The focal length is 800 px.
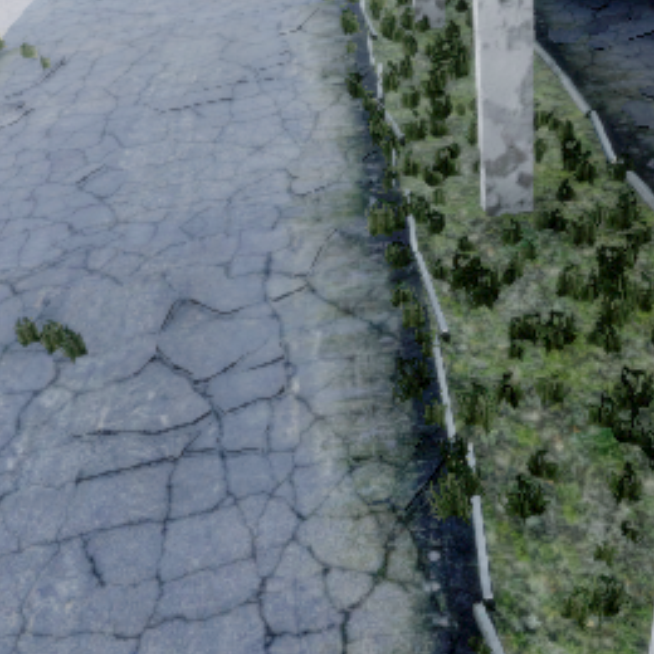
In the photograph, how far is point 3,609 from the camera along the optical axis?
709cm

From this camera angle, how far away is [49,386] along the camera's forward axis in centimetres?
910

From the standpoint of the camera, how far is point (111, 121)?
1433cm

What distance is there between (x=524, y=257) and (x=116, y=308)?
4969 mm

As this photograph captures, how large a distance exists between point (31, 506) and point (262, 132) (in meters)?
7.46

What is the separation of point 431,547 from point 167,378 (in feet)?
11.4

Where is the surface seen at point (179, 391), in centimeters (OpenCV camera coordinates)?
(-157, 62, 867)

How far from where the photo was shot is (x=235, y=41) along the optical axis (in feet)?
54.7

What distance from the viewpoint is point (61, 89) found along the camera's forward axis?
15926 millimetres

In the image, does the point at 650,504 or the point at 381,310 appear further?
the point at 381,310

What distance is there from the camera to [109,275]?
10.6 meters

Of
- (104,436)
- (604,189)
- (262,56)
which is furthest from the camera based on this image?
(262,56)

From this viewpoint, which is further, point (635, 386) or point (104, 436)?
point (104, 436)

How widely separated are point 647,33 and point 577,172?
5.07 meters

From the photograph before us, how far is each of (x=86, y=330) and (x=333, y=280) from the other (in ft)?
9.95

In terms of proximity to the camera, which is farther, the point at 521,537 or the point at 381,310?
the point at 381,310

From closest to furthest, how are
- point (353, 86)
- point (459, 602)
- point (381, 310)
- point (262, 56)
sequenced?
point (459, 602) < point (381, 310) < point (353, 86) < point (262, 56)

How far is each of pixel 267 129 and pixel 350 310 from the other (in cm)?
512

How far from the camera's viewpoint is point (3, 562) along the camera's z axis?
744cm

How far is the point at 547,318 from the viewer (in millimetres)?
8844

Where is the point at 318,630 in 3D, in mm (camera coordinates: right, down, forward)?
(-82, 2260, 6589)

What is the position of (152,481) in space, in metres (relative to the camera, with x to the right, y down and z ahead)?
(-1.67, 1.40, 7.89)

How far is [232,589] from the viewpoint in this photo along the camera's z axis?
6939mm
